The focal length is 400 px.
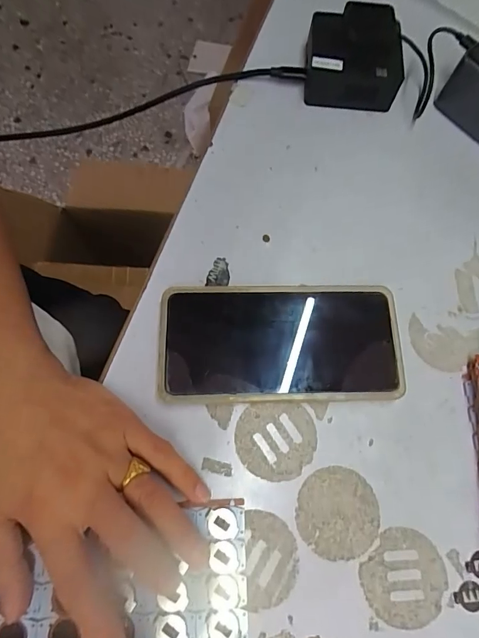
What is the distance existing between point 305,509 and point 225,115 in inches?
12.42

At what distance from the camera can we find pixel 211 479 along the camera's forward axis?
26.0cm

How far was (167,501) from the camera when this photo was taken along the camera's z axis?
0.236 m

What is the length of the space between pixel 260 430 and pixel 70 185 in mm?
1184

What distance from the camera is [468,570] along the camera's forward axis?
0.251m

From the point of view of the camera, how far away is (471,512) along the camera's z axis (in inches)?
10.28

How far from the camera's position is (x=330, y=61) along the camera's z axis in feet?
1.087

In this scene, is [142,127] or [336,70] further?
[142,127]

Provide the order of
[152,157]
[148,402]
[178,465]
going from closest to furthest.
[178,465]
[148,402]
[152,157]

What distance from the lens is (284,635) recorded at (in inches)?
9.29

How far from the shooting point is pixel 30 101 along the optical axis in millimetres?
1334

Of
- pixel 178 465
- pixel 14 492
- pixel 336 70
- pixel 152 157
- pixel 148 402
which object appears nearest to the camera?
pixel 14 492

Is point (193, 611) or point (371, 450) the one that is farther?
point (371, 450)

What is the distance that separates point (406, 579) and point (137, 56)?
1.678 meters

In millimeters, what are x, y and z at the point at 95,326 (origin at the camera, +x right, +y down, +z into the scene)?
(-194, 10, 537)

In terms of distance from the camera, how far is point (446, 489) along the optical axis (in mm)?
265

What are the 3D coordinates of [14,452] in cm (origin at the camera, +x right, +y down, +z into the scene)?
(-12.4, 7.4, 21.9)

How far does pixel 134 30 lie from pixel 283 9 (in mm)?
1361

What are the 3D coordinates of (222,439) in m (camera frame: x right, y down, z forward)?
(-0.011, 0.081, 0.267)

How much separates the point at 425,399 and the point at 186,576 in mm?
195

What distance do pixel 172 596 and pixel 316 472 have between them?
113mm

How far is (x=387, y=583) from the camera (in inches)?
9.72

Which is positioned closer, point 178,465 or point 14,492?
point 14,492
